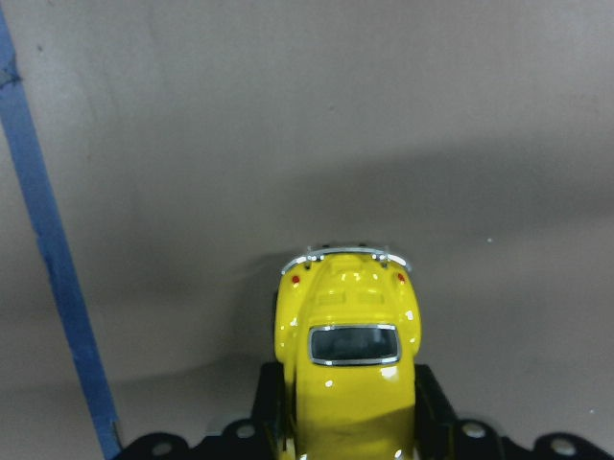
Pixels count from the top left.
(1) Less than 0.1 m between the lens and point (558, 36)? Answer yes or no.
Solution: no
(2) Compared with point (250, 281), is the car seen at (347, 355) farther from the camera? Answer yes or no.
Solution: no
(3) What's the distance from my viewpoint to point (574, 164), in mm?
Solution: around 154 mm
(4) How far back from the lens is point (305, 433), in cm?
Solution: around 12.2 cm
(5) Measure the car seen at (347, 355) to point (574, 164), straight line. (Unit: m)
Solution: around 0.104 m
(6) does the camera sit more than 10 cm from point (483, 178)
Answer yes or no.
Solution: yes
